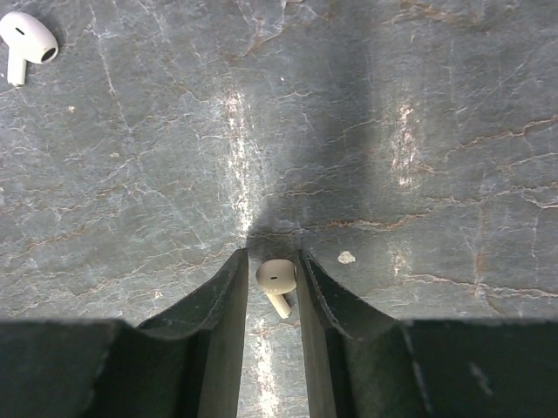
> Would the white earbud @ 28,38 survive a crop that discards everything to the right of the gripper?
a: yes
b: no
a: yes
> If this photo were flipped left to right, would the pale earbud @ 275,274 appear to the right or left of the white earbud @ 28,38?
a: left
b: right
a: left
